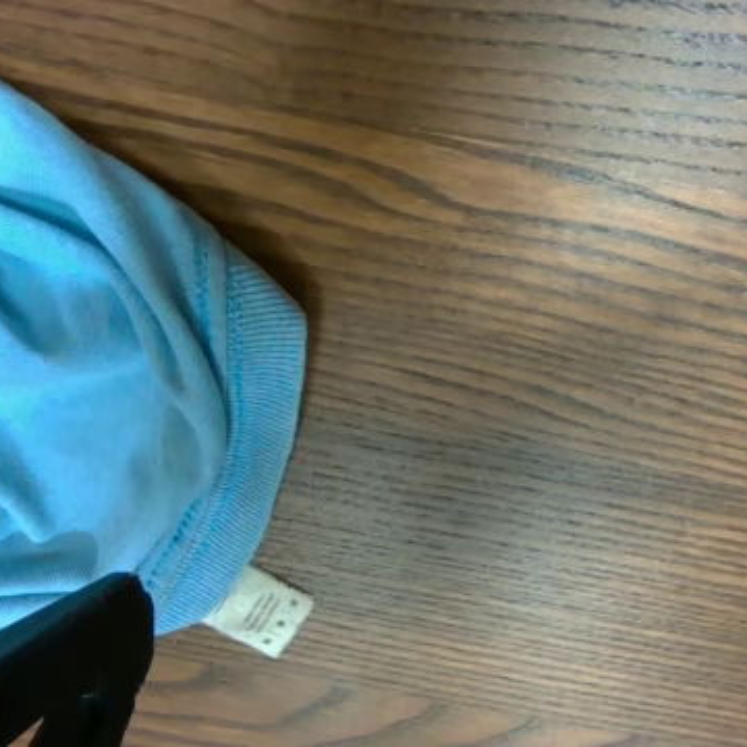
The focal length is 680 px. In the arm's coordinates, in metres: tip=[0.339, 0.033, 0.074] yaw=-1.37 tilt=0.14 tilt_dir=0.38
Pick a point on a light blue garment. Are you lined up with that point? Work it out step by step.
Light blue garment: pixel (57, 345)
Spot straight below the gripper: (481, 403)
Gap right in the image ≈ -0.101 m
Gap up in the image ≈ 0.017 m
Image right, in the arm's axes = (cos(yaw), sin(yaw)) = (cos(-1.37), sin(-1.37)) = (0.199, -0.980)
Image up, in the arm's axes = (-sin(yaw), cos(yaw)) = (0.980, 0.199)
Move = gap right * image right + gap up * image up = -0.101 * (0.199, -0.980) + 0.017 * (0.980, 0.199) = (-0.003, 0.102) m
Target = tip + move = (0.339, 0.033) + (-0.003, 0.102) = (0.336, 0.135) m
Distance to move = sqrt((-0.003)^2 + 0.102^2) = 0.102 m
Lined up (within 0.02 m)? 0.102 >= 0.02, so no
